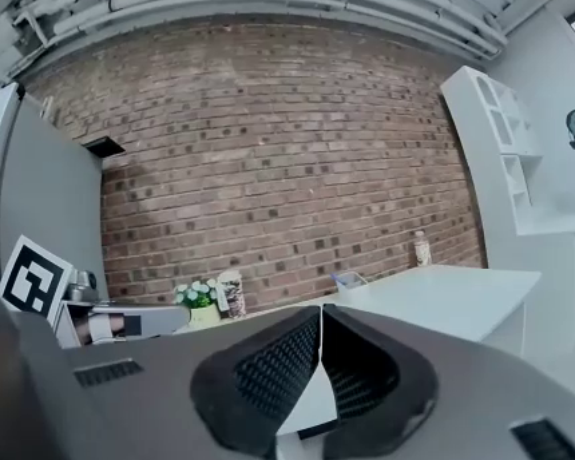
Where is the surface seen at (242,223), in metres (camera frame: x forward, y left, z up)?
(0.877, 0.193, 0.024)

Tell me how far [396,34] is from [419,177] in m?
1.312

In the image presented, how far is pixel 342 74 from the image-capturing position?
37.92 inches

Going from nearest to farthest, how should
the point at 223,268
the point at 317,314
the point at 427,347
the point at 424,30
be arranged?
1. the point at 427,347
2. the point at 317,314
3. the point at 223,268
4. the point at 424,30

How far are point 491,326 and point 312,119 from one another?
3.499 ft

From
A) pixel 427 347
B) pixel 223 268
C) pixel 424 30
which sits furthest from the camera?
pixel 424 30

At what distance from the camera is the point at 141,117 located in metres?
0.837

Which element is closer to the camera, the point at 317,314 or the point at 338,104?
the point at 317,314

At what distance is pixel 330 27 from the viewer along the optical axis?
38.52 inches

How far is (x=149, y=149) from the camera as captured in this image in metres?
0.841

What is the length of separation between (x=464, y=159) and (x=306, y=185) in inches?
47.12

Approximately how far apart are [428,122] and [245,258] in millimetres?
1387

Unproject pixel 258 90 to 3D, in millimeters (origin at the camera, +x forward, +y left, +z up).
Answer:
(905, 171, 710)

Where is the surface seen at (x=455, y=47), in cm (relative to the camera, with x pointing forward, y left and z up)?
(112.0, -165.2, 185.4)

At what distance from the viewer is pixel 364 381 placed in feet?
0.229

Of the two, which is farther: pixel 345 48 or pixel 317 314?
pixel 345 48

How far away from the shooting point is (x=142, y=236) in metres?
0.827

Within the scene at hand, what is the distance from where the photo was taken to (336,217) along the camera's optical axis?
3.031ft

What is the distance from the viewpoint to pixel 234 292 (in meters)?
0.768

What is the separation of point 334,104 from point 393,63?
0.694m

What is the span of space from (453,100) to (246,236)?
1.575 m

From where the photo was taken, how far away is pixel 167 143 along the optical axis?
0.851 m

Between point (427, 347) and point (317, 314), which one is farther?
point (317, 314)
